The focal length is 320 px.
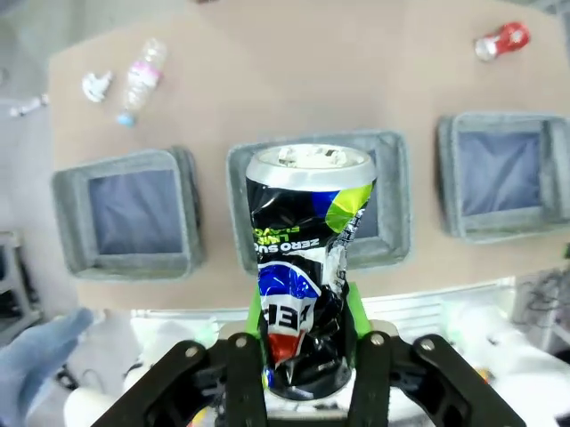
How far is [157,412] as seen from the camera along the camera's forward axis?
79 mm

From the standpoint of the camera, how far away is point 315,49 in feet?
1.701

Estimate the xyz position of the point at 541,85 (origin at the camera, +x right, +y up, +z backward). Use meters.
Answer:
(0.543, 0.286, -0.499)

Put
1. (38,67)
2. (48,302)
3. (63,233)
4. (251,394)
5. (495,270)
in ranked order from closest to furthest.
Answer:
(251,394) < (63,233) < (495,270) < (38,67) < (48,302)

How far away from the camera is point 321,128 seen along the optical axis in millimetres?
546

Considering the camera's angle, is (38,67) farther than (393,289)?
Yes

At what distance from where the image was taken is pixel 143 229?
23.31 inches

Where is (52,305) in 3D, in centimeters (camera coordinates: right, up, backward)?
(-156.6, -57.7, -166.4)

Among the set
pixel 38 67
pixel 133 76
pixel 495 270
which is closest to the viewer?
pixel 133 76

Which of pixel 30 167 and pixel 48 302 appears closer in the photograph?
pixel 30 167

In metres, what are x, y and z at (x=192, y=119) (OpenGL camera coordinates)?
(-0.176, 0.180, -0.552)

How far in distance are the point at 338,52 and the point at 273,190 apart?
1.685 feet

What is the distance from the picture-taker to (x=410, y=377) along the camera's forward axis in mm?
96

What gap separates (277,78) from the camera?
1.746ft

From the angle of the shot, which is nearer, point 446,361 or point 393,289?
point 446,361

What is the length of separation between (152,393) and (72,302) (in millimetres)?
2113

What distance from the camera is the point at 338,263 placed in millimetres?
118

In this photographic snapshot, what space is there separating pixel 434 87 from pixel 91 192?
705 millimetres

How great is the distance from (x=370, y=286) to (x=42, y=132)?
195.0cm

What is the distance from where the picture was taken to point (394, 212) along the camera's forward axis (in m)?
0.545

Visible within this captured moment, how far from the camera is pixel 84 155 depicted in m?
0.573

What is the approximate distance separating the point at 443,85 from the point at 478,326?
560mm

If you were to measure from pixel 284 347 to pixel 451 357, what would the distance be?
0.063 m
